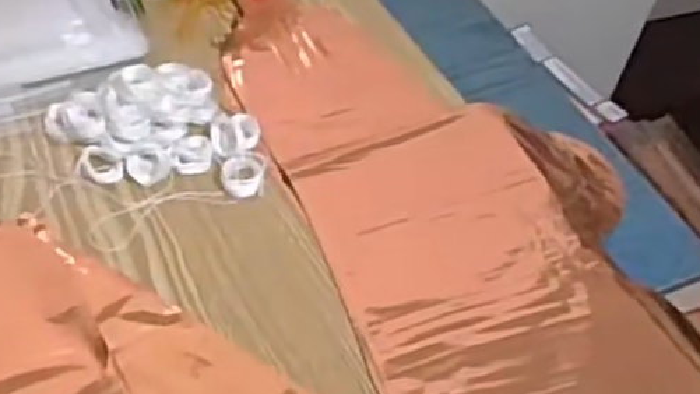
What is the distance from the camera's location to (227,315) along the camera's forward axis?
1.642 ft

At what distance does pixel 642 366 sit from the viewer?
51.6 cm

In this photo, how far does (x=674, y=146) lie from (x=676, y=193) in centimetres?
6.6

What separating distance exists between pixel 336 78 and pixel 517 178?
0.463 ft

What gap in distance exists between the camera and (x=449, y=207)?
0.57m

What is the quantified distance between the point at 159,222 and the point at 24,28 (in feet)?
0.62

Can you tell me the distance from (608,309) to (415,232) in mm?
117

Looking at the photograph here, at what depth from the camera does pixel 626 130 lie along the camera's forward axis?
99.7 centimetres

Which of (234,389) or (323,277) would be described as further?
(323,277)

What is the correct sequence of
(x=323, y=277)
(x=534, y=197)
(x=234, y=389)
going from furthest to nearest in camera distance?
(x=534, y=197), (x=323, y=277), (x=234, y=389)

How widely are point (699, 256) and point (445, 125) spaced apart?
0.18 m

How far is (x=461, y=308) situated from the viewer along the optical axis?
1.697 ft

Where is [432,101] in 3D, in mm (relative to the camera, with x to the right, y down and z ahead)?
(55, -64, 623)

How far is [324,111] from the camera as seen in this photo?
2.014 ft

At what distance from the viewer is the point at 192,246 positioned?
52.9 centimetres

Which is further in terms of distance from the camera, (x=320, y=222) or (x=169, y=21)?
(x=169, y=21)

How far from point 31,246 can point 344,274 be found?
180 mm

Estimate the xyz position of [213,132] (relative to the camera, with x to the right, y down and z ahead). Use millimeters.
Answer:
(-86, -41, 578)

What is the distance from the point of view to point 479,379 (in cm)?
48.9

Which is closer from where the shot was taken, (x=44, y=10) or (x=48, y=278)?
(x=48, y=278)

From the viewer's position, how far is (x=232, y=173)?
1.832 feet

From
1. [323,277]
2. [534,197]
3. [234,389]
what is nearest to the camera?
[234,389]

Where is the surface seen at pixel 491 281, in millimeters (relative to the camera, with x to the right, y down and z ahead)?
(80, 48, 530)
